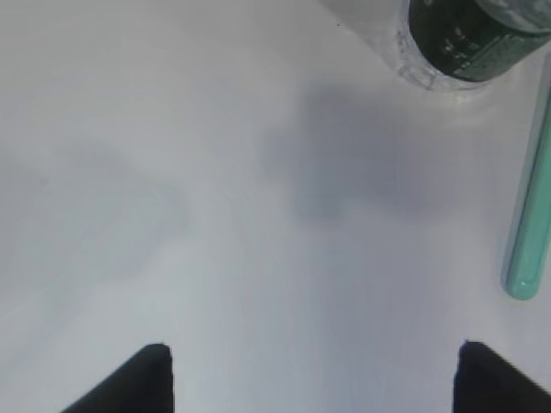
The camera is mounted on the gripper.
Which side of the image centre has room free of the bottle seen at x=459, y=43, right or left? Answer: left
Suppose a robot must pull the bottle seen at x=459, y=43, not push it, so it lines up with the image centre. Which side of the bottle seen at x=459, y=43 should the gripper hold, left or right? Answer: left
